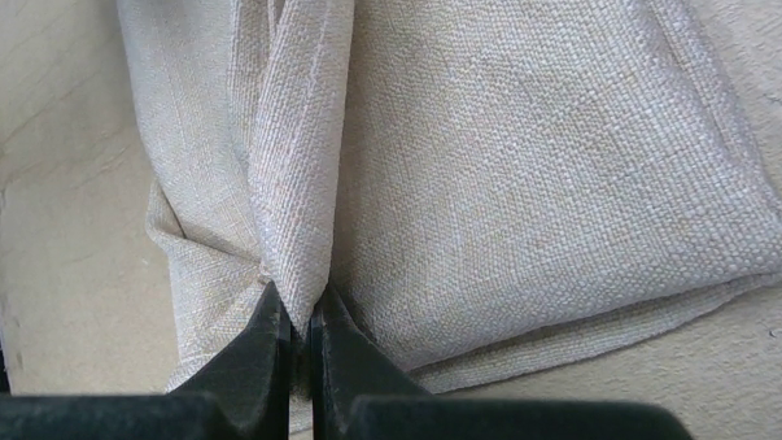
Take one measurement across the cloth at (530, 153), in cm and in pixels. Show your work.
Physical span ≈ 16.0 cm
Edge pixels: (148, 153), (758, 153)
Apparent span = 758 − 148 = 610 px
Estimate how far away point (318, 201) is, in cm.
12.8
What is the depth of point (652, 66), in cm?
9.9
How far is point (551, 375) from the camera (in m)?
0.115
